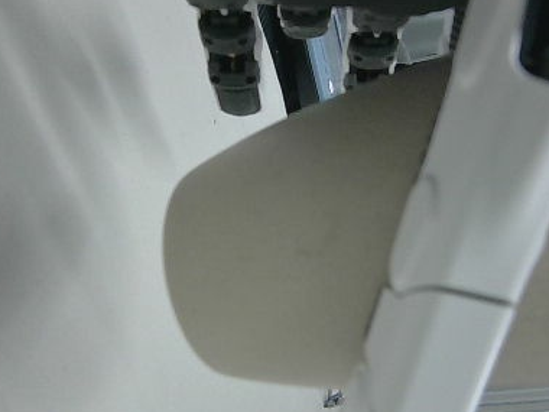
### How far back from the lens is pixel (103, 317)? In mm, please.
I'd estimate 259 mm.

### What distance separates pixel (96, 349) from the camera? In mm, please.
The camera is 251 mm from pixel (96, 349).

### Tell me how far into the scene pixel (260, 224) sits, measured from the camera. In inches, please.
It's 4.9 in away.

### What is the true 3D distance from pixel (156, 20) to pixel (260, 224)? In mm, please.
Around 244 mm.

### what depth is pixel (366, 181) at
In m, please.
Roughly 0.114 m.

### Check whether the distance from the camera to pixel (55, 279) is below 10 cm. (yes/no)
No

